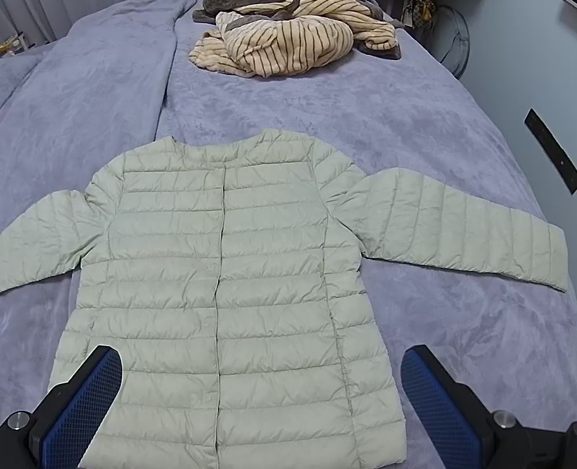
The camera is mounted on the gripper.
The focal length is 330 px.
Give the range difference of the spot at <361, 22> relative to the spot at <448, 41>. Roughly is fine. -0.83 metres
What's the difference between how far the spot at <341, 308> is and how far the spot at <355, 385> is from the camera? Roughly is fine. 0.06 metres
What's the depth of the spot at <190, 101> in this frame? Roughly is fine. 0.67 metres
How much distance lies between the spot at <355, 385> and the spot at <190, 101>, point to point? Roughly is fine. 0.64 metres
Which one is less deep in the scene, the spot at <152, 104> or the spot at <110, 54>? the spot at <152, 104>
